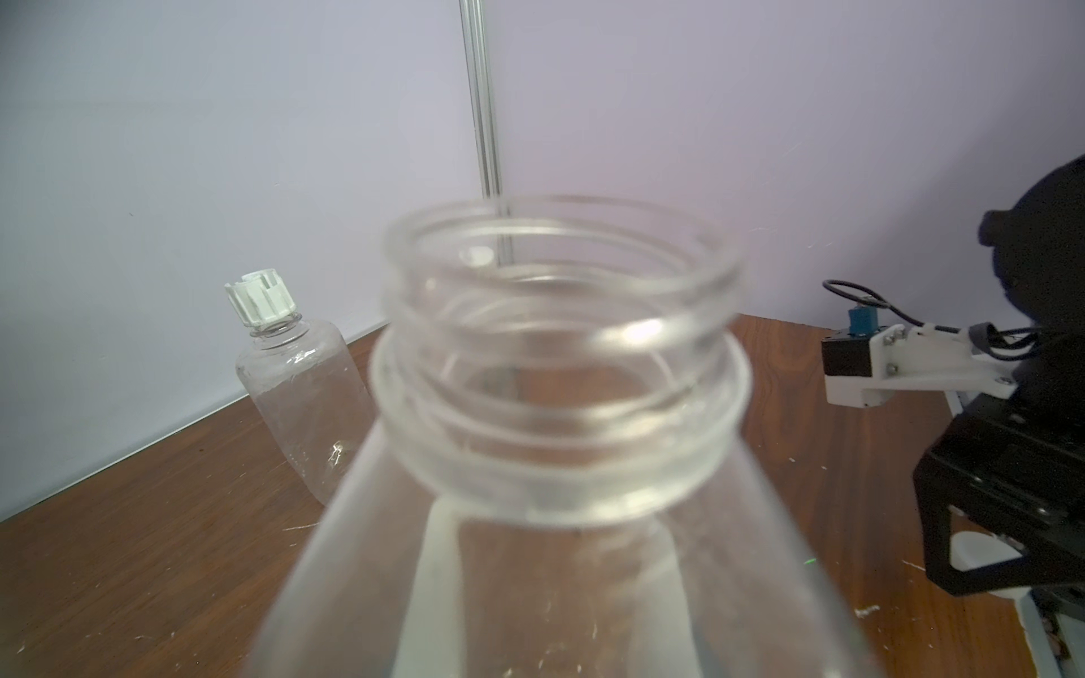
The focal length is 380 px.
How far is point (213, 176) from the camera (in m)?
0.416
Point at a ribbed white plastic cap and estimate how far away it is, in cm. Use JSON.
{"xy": [261, 300], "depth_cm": 24.8}
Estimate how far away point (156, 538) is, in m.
0.307
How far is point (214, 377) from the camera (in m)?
0.467
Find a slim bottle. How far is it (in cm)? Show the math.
Position in the image: (299, 375)
Edges: (243, 276), (350, 460)
Apparent size = sqrt((350 - 243)^2 + (460 - 276)^2) = 213 px
Actual size: about 14.4 cm
Distance from the camera = focal length * actual size / apparent size = 380 * 14.4 / 213 = 25.7 cm
